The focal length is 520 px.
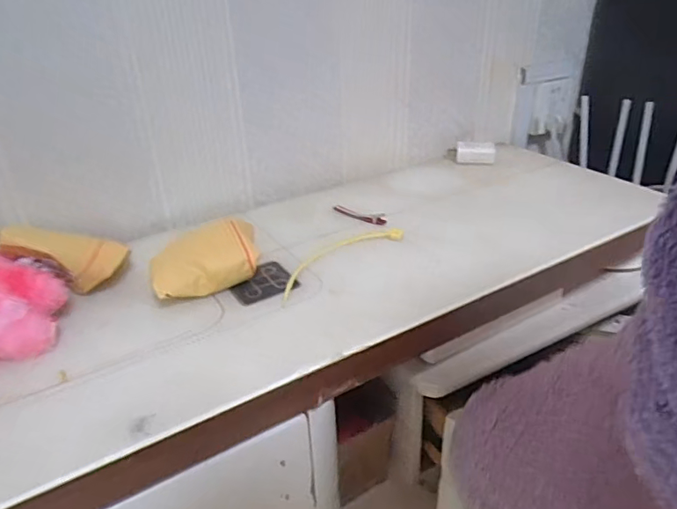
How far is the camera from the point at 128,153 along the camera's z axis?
617mm

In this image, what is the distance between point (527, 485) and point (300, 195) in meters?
0.482

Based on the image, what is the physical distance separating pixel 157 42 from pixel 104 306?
0.990 ft

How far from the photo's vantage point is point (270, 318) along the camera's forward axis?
0.500 meters

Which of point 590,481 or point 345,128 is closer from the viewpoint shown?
point 590,481

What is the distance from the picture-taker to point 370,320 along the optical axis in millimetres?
483

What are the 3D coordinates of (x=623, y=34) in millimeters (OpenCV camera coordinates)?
(503, -387, 917)

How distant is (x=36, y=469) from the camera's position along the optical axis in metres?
0.353

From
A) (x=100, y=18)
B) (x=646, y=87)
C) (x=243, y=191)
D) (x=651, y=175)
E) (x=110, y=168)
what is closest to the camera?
(x=100, y=18)

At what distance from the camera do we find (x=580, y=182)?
0.758 metres

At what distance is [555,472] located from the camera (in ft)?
1.227

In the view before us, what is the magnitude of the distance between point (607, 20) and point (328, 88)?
0.543m

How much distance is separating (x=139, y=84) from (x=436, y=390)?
489 millimetres

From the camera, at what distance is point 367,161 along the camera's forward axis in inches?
31.29

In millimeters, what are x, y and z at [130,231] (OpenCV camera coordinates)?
(-253, -28, 634)

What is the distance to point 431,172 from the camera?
0.819 m

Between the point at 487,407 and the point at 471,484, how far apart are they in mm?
64

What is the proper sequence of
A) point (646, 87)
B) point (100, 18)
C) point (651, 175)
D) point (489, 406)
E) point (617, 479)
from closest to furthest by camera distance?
1. point (617, 479)
2. point (489, 406)
3. point (100, 18)
4. point (651, 175)
5. point (646, 87)

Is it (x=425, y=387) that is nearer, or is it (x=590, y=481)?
(x=590, y=481)

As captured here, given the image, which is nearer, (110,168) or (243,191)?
(110,168)

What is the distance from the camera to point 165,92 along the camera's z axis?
24.21 inches

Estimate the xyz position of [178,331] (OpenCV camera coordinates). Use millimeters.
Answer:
(-148, 71, 483)

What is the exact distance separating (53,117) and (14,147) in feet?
0.166
